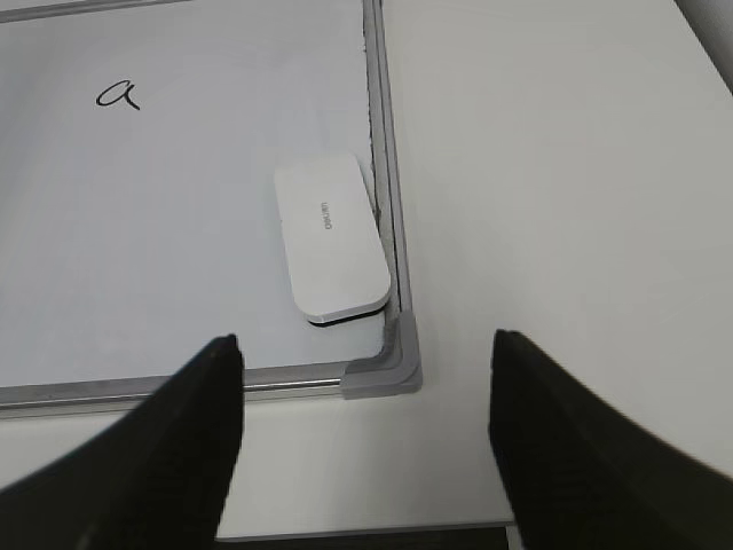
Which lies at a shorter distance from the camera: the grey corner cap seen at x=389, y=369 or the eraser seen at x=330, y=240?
grey corner cap
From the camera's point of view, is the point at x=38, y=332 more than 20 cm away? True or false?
True
